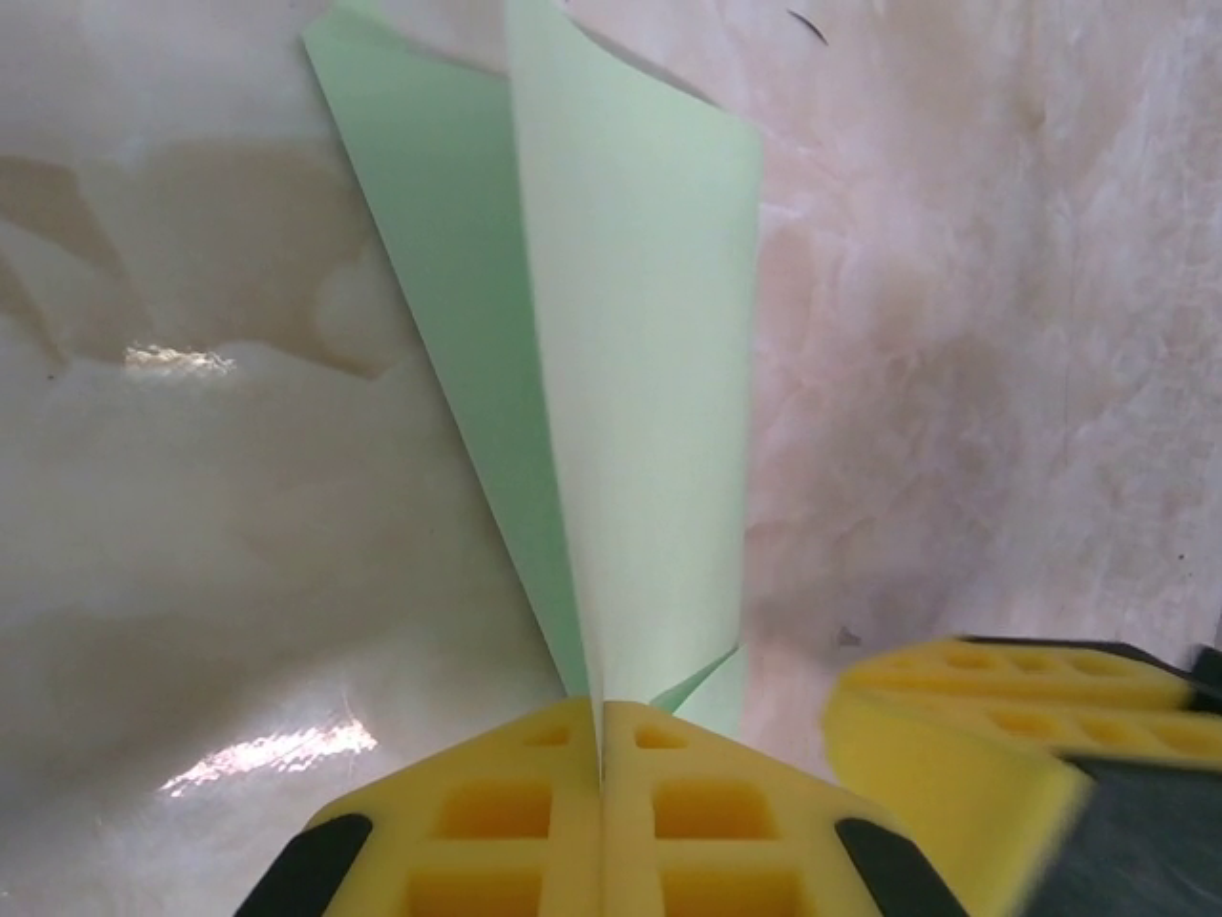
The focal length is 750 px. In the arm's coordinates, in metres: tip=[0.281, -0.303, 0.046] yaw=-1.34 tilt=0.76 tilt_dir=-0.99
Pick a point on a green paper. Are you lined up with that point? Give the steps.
Green paper: at (426, 125)
Where the gripper would land if lowered straight down: (464, 649)
Error right in the picture ~ -0.003 m
Error up in the picture ~ 0.077 m
Picture right, in the arm's axes = (cos(yaw), sin(yaw)) = (cos(-1.34), sin(-1.34)) = (0.229, -0.973)
Picture up, in the arm's axes = (-sin(yaw), cos(yaw)) = (0.973, 0.229)
Move = error right * picture right + error up * picture up = -0.003 * (0.229, -0.973) + 0.077 * (0.973, 0.229) = (0.074, 0.021) m
New position = tip + move = (0.281, -0.303) + (0.074, 0.021) = (0.355, -0.282) m
Length of the move = sqrt(0.074**2 + 0.021**2) = 0.077 m
Lined up (within 0.02 m)? 0.077 >= 0.02, so no
